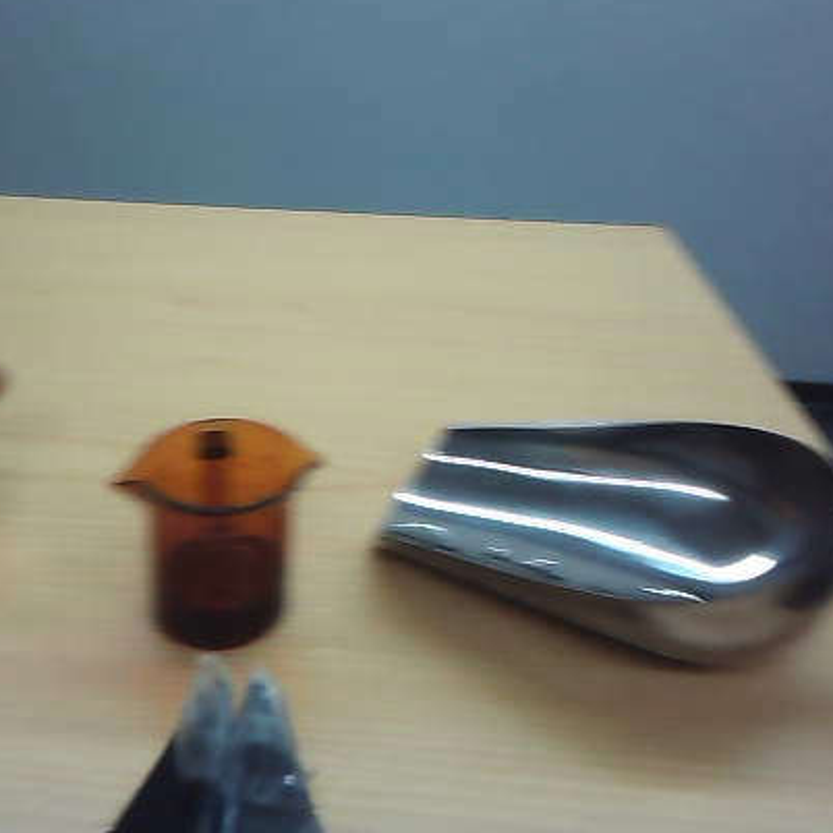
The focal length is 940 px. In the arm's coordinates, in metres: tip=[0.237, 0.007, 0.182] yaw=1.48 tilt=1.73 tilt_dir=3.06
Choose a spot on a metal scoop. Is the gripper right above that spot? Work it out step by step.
Metal scoop: at (628, 533)
Where the gripper would land: below the image
Gap right in the image ~ 0.122 m
Gap up in the image ~ 0.234 m
Image right, in the arm's axes = (cos(yaw), sin(yaw)) = (cos(1.48), sin(1.48)) = (0.091, 0.996)
Image up, in the arm's axes = (-sin(yaw), cos(yaw)) = (-0.996, 0.091)
Move = gap right * image right + gap up * image up = 0.122 * (0.091, 0.996) + 0.234 * (-0.996, 0.091) = (-0.222, 0.143) m
New position = tip + move = (0.237, 0.007) + (-0.222, 0.143) = (0.015, 0.150) m
Distance to move = sqrt((-0.222)**2 + 0.143**2) = 0.264 m
Lined up (within 0.02 m)? 0.264 >= 0.02, so no
